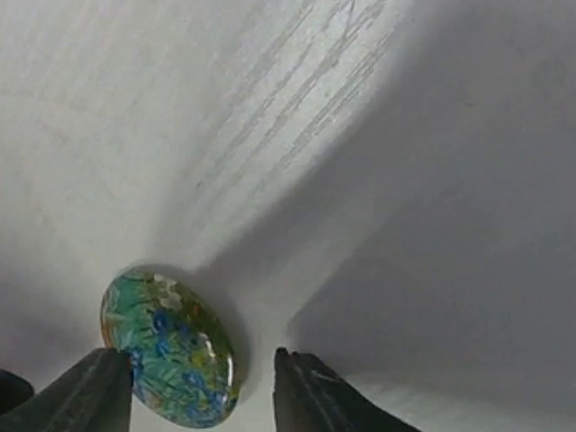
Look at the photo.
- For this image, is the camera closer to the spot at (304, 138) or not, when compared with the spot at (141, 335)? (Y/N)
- Y
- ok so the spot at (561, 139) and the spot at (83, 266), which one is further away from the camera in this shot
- the spot at (83, 266)
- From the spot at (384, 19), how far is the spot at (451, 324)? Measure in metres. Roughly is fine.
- about 0.06 m
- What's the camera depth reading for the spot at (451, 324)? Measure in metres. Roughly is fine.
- about 0.13 m
